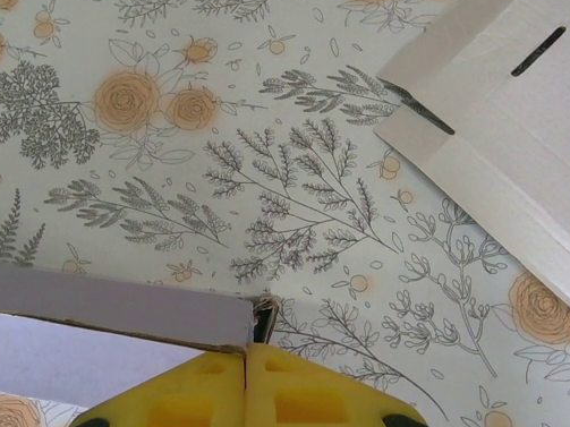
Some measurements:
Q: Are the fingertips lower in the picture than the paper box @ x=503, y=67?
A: Yes.
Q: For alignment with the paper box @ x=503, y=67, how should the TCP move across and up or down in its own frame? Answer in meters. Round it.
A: 0.14 meters to the right and 0.04 meters up.
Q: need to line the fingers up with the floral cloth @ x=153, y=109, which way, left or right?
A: Left.
